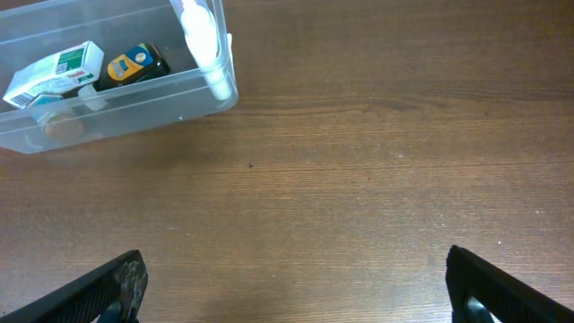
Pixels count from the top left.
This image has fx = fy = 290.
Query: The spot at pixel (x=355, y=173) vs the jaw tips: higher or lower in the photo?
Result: In the photo, the spot at pixel (x=355, y=173) appears higher than the jaw tips.
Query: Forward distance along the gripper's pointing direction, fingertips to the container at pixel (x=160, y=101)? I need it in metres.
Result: About 0.240 m along the axis.
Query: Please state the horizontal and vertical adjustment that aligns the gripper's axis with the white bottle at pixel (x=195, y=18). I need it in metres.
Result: Move the gripper 0.083 m to the left and 0.080 m up.
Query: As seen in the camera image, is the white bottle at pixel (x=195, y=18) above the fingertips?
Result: Yes.
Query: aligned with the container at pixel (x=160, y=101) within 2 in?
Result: no
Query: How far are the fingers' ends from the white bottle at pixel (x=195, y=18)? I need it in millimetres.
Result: That's about 253 mm.
